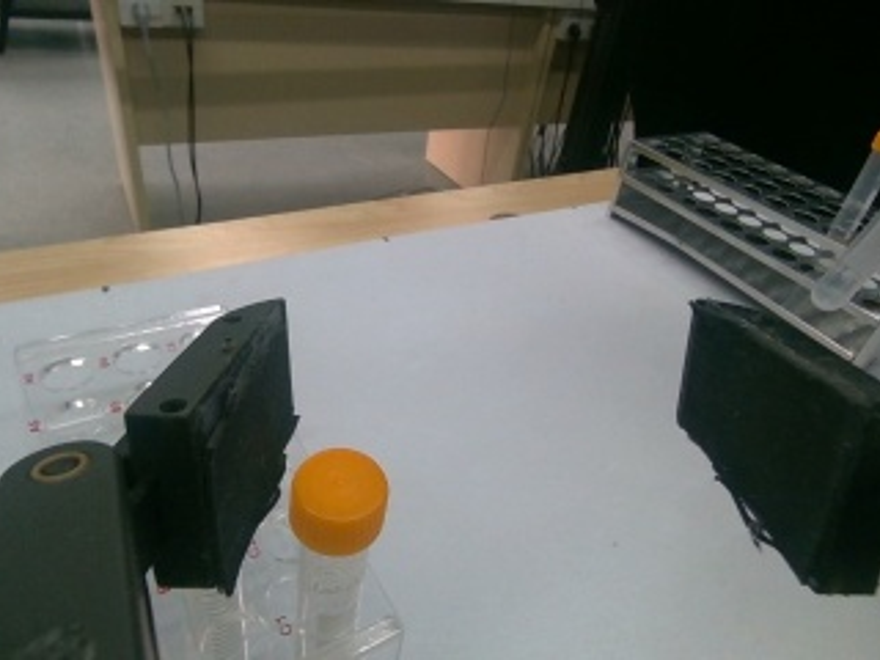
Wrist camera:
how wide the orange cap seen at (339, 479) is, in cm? 1.9
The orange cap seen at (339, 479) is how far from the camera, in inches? 5.0
